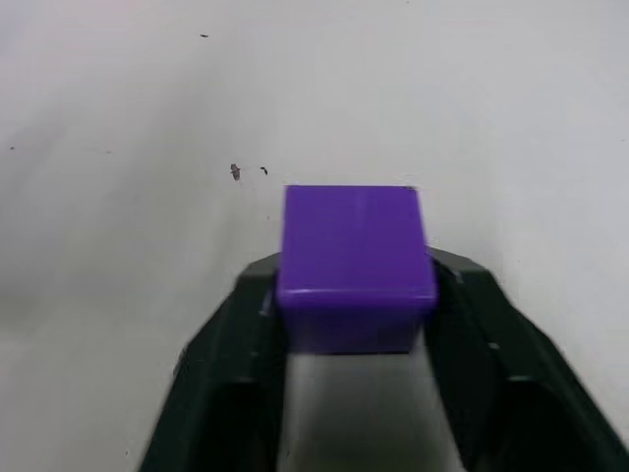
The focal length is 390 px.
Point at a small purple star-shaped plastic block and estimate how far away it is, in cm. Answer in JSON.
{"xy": [357, 285], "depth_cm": 7.1}
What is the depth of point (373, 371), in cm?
8.7
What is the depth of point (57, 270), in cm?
10.5
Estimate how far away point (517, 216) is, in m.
0.11
